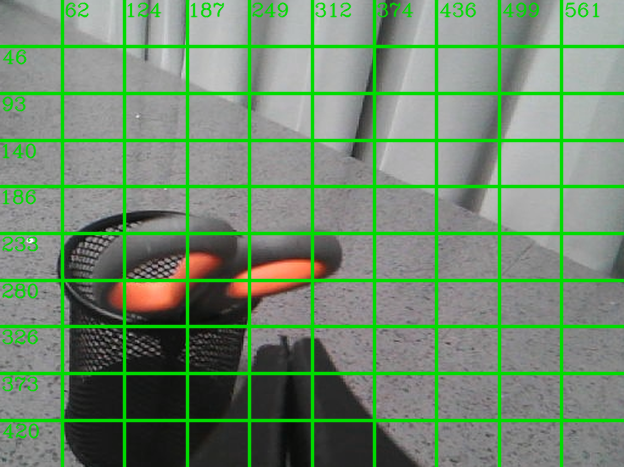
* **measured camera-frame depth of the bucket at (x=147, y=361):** 24 centimeters
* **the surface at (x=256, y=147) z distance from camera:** 64 centimeters
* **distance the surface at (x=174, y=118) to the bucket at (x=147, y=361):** 47 centimeters
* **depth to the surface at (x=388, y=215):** 57 centimeters
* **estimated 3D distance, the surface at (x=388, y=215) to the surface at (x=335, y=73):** 18 centimeters
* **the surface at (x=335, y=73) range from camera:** 65 centimeters
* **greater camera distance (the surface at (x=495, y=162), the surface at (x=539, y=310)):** the surface at (x=495, y=162)
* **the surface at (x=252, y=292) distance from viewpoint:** 21 centimeters
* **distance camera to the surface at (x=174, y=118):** 66 centimeters
